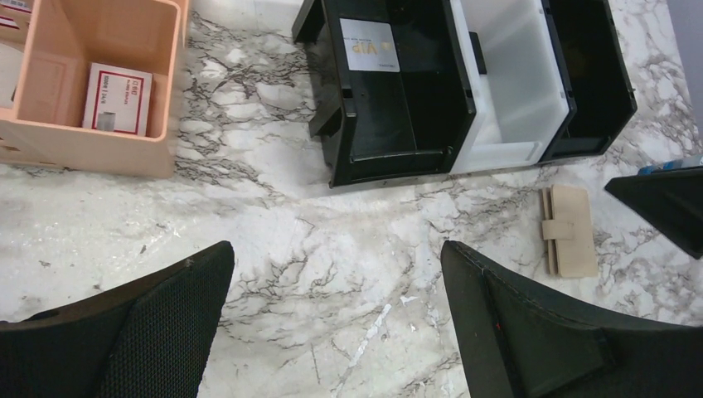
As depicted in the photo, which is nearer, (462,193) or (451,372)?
(451,372)

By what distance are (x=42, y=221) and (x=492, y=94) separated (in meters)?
0.433

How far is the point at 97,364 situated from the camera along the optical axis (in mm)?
69

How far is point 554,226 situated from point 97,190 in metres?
0.428

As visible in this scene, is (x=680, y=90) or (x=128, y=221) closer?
(x=128, y=221)

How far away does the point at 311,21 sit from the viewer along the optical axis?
295mm

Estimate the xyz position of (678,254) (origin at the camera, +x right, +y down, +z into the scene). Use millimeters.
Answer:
(478, 75, 525)

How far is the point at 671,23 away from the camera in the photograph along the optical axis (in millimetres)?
632

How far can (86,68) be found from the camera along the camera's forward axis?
0.246m

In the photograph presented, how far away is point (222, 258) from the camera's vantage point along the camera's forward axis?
0.135 meters

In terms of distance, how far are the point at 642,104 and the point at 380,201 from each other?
496mm

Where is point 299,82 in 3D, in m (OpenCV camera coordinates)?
(-0.050, -0.109, 0.323)

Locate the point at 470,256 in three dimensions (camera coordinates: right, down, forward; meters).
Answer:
(0.039, 0.018, 0.120)

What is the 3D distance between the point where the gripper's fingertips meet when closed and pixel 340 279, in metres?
0.166

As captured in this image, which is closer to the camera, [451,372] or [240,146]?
[240,146]

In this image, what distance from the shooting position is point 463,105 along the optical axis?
29.9 cm

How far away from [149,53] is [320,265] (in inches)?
7.95

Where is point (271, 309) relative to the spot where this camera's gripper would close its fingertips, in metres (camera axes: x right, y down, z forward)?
(-0.058, 0.065, 0.132)

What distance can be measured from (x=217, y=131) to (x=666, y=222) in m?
0.348

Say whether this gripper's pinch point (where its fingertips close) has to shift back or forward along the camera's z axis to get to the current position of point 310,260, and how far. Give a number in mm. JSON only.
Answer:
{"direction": "forward", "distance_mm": 151}

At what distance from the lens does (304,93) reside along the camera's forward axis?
1.061ft

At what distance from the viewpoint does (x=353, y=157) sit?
279mm

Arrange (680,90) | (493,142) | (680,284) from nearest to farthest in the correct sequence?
1. (493,142)
2. (680,284)
3. (680,90)

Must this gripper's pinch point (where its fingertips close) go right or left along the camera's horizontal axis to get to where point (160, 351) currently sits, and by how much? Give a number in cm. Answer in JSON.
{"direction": "left", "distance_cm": 4.3}

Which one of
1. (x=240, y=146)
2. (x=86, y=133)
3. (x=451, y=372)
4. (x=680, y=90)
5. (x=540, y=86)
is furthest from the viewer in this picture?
(x=680, y=90)

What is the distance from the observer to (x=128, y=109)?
9.74 inches

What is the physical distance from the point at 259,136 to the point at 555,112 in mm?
285
